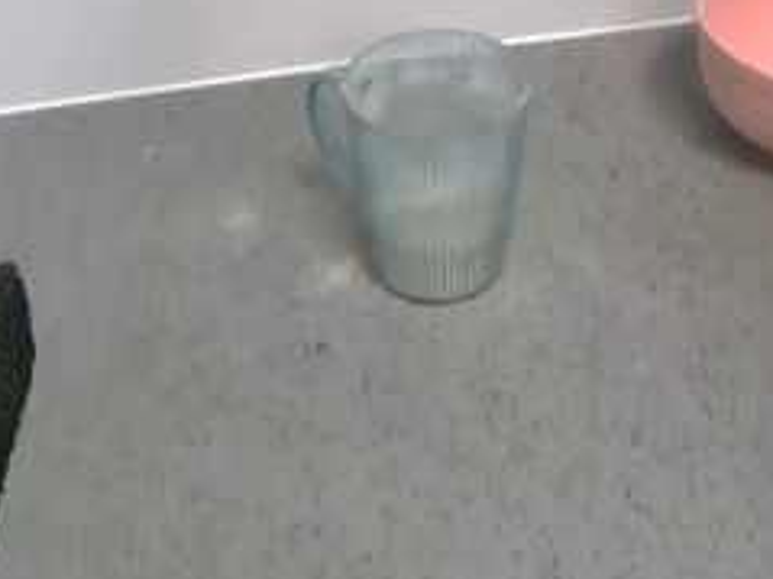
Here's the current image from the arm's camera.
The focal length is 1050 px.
How wide does the hand have to open to take the cup at pixel x=422, y=108? Use a full sentence.
The width of the cup at pixel x=422, y=108 is 84 mm.
What does the cup at pixel x=422, y=108 measure lengthwise? Use a full sentence.
Measured along its longest side, the cup at pixel x=422, y=108 is about 125 mm.
Estimate how far from the lens the cup at pixel x=422, y=108 is. Use a full sentence.
The estimated depth of the cup at pixel x=422, y=108 from the camera is 497 mm.
